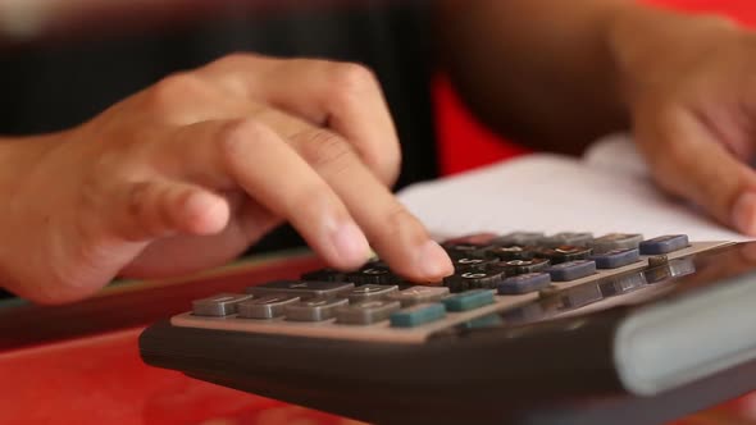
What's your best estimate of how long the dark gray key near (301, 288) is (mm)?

29

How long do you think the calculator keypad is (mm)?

145

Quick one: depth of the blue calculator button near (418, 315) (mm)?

312

